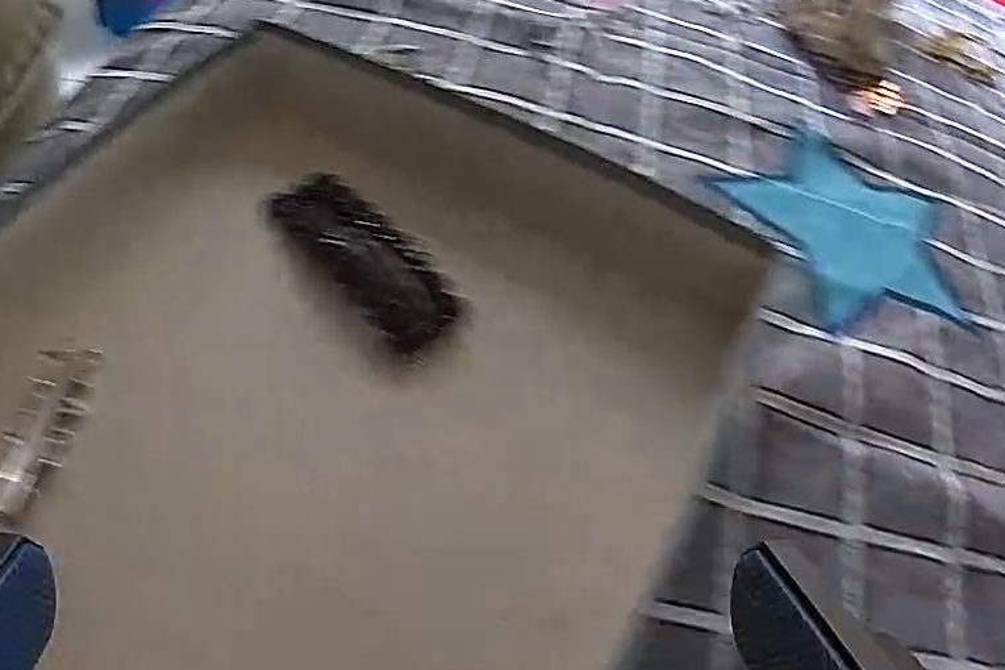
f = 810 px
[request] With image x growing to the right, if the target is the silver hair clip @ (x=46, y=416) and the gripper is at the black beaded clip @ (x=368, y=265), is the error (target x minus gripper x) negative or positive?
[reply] negative
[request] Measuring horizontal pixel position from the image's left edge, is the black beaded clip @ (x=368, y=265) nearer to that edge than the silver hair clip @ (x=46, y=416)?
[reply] no
